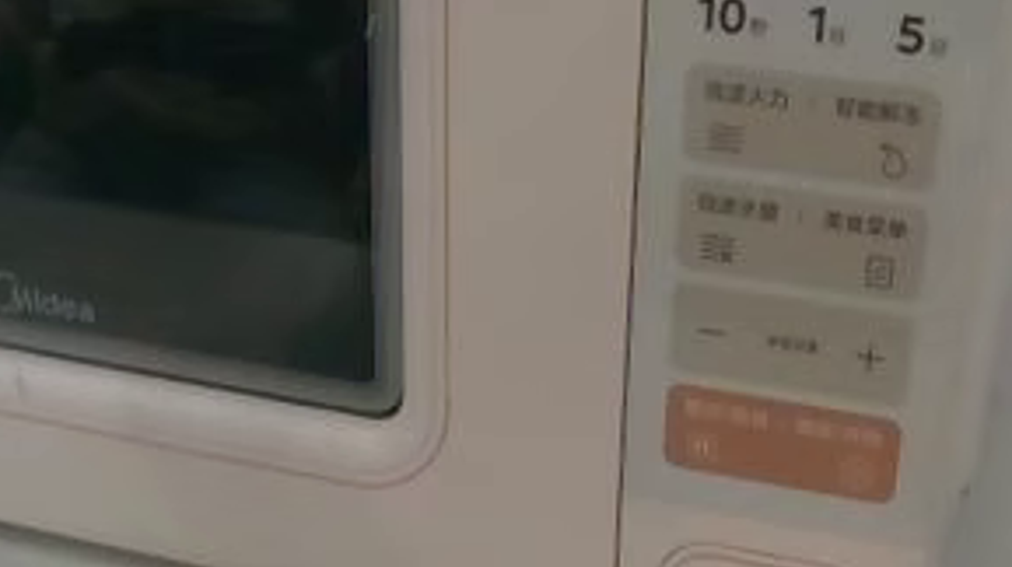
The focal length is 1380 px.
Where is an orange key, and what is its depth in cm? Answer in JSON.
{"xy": [782, 446], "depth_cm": 34.5}
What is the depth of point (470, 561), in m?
0.39
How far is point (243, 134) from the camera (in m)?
0.36
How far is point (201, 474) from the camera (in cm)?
39.9
